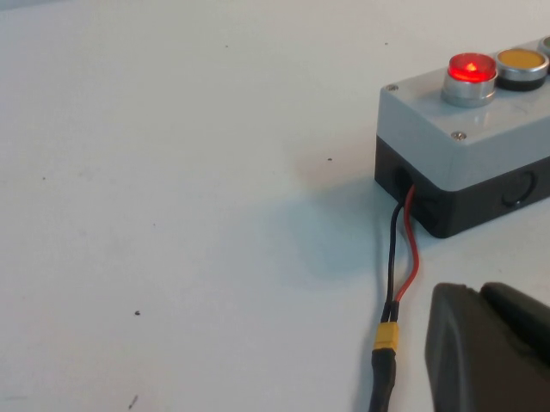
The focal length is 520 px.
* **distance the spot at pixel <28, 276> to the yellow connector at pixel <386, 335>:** 20.7 centimeters
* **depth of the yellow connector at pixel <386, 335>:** 24.6 centimeters
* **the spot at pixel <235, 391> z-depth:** 23.7 centimeters
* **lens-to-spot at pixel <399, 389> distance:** 23.0 centimeters
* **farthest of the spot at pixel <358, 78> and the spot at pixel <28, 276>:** the spot at pixel <358, 78>
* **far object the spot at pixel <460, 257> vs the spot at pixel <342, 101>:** the spot at pixel <342, 101>
